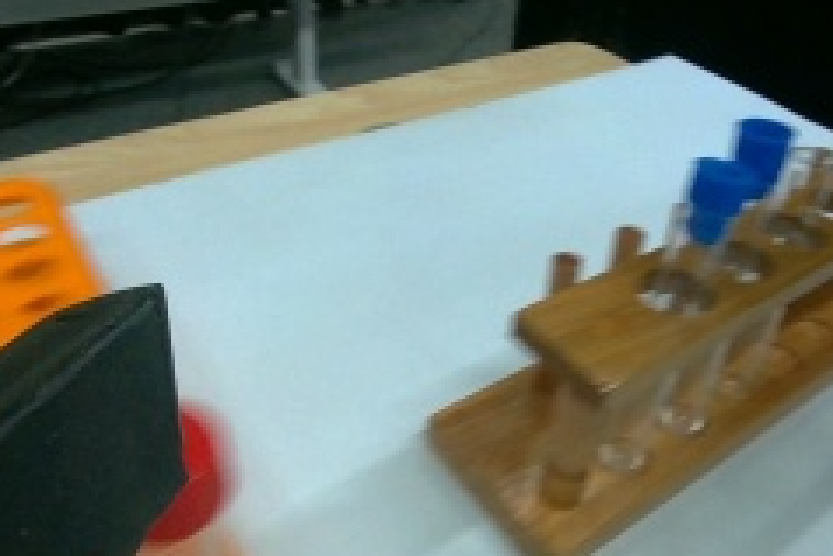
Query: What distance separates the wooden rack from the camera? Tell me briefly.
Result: Maybe 0.260 m.
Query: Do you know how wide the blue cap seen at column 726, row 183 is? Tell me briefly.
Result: Maybe 0.014 m.
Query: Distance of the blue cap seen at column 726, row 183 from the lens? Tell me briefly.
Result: The blue cap seen at column 726, row 183 sits about 0.195 m away.
